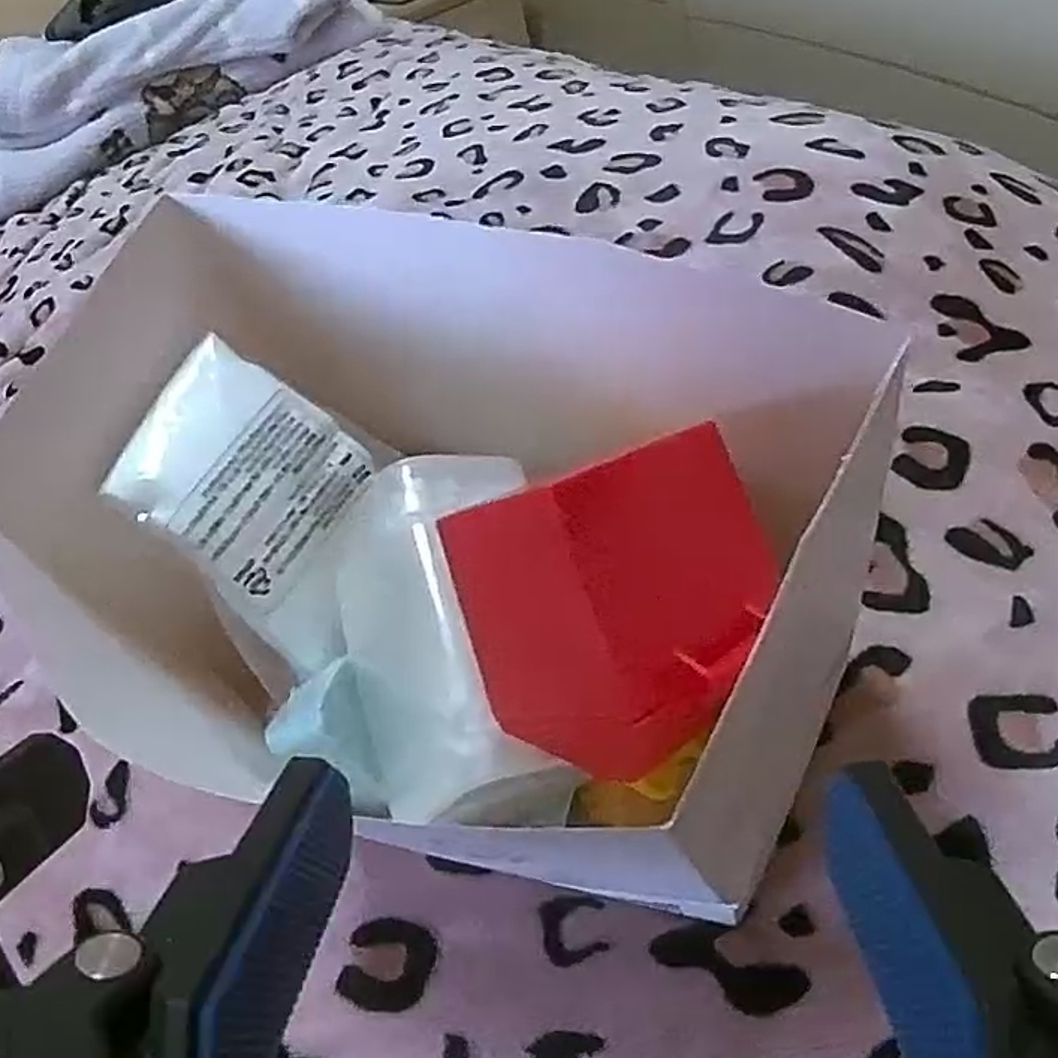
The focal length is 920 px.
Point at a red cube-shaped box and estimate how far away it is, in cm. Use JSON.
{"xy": [621, 582], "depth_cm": 15.8}
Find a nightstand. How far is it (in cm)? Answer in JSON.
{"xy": [481, 2], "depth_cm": 157.7}
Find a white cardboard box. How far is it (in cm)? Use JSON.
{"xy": [546, 353], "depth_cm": 22.1}
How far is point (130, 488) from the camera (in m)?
0.223
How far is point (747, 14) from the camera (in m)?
1.230
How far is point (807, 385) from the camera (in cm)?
18.4
